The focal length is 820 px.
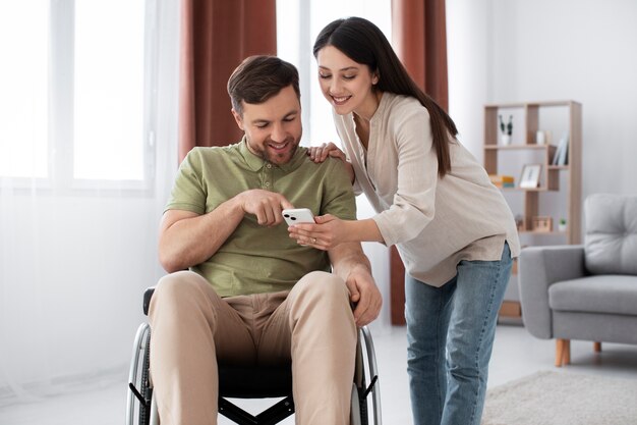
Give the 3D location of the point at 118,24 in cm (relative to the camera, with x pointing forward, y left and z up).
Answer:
(341, 84, 78)

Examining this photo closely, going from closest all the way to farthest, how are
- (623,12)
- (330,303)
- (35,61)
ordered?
(330,303), (35,61), (623,12)

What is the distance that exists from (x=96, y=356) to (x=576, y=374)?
81.9 inches

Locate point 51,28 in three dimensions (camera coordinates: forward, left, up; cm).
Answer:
(318, 104, 72)

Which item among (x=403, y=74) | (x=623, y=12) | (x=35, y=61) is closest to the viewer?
(x=403, y=74)

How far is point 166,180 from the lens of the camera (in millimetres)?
3596

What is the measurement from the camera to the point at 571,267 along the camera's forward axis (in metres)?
4.08

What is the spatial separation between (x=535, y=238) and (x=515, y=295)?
64 cm

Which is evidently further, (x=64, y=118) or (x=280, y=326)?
(x=64, y=118)

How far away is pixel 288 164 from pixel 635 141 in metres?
4.12

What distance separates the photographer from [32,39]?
122 inches

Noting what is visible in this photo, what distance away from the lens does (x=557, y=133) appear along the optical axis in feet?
18.7

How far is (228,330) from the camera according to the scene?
5.40 ft

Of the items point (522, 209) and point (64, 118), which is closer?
point (64, 118)

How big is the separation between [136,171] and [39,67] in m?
0.61

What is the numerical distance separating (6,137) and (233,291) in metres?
1.64

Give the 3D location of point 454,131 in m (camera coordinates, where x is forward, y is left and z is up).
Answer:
(1.90, -0.32, 0.19)

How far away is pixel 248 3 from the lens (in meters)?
3.84

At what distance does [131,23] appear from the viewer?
136 inches

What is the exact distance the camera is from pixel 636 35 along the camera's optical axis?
541 cm

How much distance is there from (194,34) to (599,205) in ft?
7.51

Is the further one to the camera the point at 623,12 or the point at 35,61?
the point at 623,12

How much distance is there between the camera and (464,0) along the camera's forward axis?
596 centimetres
